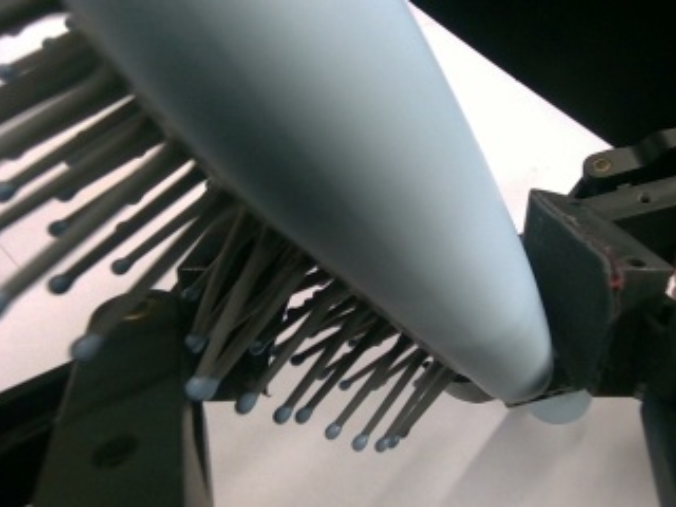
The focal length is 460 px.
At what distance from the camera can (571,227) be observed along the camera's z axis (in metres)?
0.108

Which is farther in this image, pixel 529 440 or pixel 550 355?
pixel 529 440

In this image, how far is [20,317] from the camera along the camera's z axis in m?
0.183

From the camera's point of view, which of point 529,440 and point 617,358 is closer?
point 617,358

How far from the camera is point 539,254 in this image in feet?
0.396

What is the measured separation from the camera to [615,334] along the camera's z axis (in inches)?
3.39

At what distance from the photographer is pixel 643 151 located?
0.409 ft

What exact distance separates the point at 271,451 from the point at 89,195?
0.143 m

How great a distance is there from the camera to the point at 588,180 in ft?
0.423

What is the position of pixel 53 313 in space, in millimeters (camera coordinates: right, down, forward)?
(-108, 23, 186)

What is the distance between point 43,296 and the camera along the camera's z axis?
190 millimetres

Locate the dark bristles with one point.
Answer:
(284,349)

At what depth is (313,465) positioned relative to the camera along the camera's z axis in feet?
0.574

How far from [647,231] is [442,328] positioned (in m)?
0.083

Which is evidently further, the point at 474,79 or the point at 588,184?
the point at 474,79

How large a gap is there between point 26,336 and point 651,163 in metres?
0.218

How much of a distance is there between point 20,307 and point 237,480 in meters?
0.105

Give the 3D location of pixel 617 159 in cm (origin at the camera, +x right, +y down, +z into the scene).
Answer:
(8.3, -2.8, 12.8)
